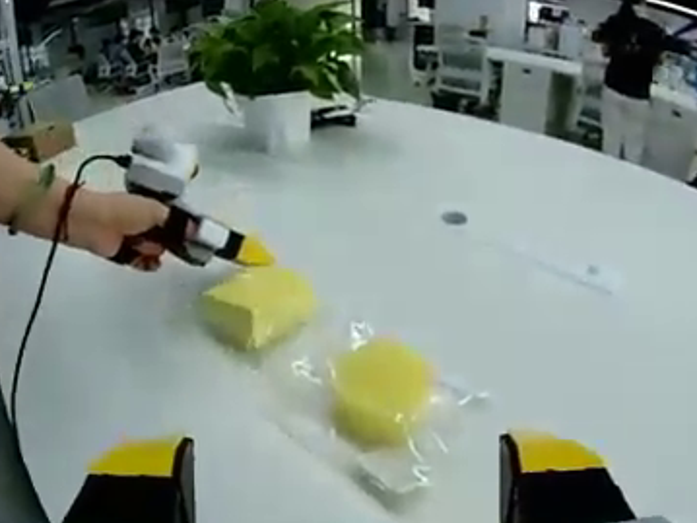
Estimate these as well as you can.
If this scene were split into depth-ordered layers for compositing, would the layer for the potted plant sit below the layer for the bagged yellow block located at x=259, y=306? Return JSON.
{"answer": "yes"}

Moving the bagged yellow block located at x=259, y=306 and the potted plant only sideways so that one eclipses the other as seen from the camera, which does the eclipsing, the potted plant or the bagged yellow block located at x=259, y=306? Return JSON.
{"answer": "the bagged yellow block"}

